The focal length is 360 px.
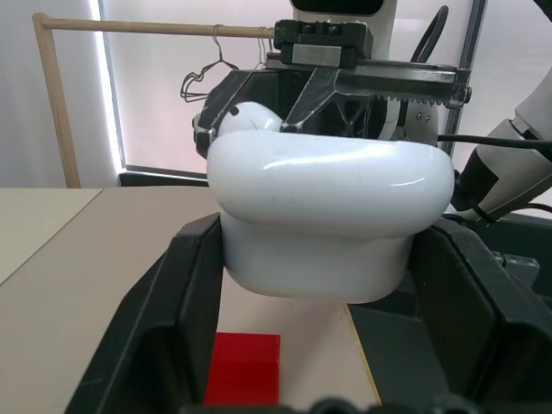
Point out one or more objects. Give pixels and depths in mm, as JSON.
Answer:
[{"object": "small glossy white plastic case", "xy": [326, 214], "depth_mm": 72}]

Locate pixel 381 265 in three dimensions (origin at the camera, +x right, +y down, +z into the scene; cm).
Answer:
(2.6, 1.5, 8.8)

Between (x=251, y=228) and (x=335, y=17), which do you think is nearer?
(x=251, y=228)

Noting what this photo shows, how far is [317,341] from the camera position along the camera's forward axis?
325mm

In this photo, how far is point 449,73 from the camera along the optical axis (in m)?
0.106

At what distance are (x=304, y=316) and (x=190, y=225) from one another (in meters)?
0.289

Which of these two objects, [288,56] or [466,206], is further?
[466,206]

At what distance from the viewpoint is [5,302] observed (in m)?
0.371

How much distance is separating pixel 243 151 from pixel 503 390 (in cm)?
6.6

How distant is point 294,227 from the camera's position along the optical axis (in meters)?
0.078

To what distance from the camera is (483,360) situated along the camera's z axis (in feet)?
0.209

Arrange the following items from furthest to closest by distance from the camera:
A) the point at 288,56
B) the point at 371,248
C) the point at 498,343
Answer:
the point at 288,56
the point at 371,248
the point at 498,343

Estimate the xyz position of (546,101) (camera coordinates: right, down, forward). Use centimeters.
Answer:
(20.1, -7.9, 26.0)

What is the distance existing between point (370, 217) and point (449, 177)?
1.9cm

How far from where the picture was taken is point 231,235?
0.298 ft

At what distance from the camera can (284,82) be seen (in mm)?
134

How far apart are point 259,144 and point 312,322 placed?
0.999 ft

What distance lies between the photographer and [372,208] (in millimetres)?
71
